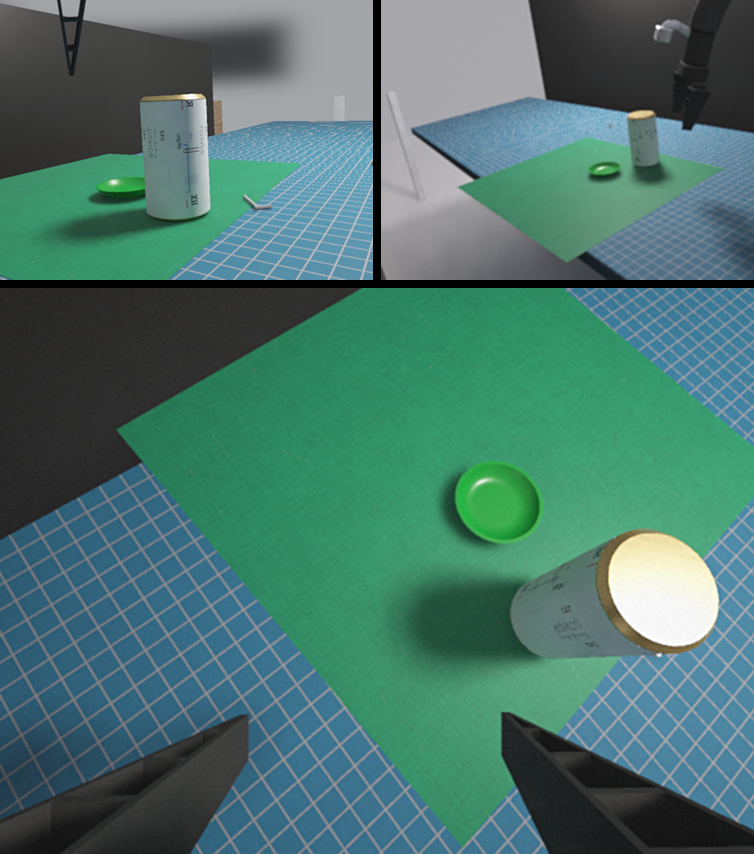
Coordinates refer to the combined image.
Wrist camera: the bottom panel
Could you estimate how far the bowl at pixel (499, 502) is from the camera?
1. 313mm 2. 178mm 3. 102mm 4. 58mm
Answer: 1. 313mm
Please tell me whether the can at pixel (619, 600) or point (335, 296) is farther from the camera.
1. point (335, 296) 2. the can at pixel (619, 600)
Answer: 1. point (335, 296)
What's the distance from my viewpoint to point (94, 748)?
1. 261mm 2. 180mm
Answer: 1. 261mm
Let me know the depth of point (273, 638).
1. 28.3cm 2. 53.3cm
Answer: 1. 28.3cm
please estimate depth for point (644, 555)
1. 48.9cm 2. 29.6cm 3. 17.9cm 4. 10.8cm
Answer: 3. 17.9cm
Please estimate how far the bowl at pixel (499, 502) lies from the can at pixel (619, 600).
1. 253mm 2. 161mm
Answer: 2. 161mm
